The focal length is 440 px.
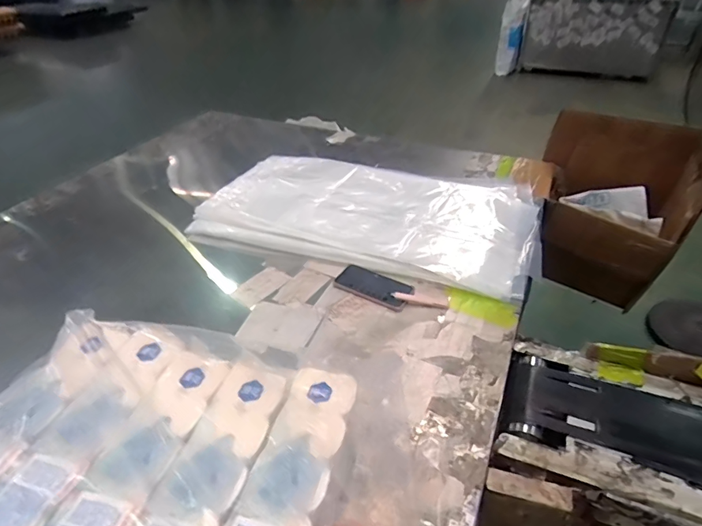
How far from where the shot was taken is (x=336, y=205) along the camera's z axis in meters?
1.172

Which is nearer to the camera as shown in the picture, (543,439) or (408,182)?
(543,439)

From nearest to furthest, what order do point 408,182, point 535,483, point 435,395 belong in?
point 535,483
point 435,395
point 408,182

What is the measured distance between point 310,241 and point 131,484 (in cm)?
65.4

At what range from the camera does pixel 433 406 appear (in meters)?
0.714

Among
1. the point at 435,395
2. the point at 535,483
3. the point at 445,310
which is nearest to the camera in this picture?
the point at 535,483

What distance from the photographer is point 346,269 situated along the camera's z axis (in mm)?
976

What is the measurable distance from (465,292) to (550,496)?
0.407m

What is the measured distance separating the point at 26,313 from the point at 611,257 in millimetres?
1480

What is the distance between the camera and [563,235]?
1261mm

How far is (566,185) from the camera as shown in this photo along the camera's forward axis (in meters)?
1.355

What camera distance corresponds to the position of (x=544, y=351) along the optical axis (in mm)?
795

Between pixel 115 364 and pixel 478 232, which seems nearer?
pixel 115 364

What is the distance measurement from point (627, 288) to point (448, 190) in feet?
1.973

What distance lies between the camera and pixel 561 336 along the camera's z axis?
5.950 ft

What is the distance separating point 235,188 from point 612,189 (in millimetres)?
1115

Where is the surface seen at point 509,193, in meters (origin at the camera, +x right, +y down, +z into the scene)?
(0.438, -0.192, 1.215)

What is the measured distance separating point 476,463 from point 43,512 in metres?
0.545

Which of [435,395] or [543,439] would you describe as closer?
[543,439]

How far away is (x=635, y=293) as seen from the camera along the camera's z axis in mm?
1278

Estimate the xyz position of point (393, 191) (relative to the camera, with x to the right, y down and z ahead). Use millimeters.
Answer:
(115, -196, 1197)

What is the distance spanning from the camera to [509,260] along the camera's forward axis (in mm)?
1004

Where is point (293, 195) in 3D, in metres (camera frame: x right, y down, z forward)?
(-0.160, -0.188, 1.220)
